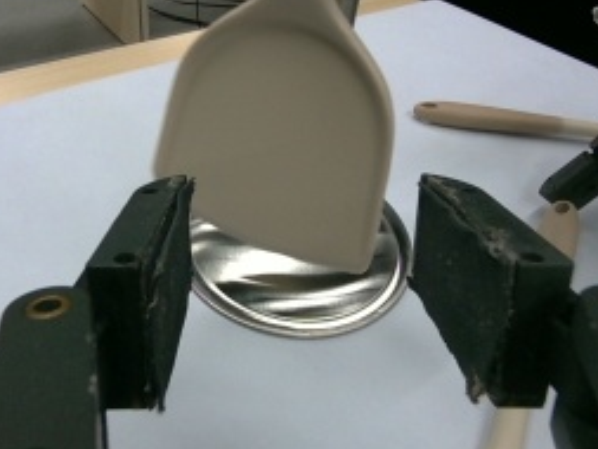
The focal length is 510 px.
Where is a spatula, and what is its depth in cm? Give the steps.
Pixel: (284, 159)
Opposite edges: (189, 47), (389, 95)
Span in pixels = sqrt((389 - 189)**2 + (95 - 47)**2) = 206 px
Actual span ~ 7.4 cm
Depth = focal length * actual span / span in pixels = 510 * 7.4 / 206 = 18.3 cm
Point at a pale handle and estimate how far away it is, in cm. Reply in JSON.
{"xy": [559, 218], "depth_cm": 34.7}
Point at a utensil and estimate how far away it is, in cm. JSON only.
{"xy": [459, 114], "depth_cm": 43.0}
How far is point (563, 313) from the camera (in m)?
0.07
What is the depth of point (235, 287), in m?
0.30
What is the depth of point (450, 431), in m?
0.24
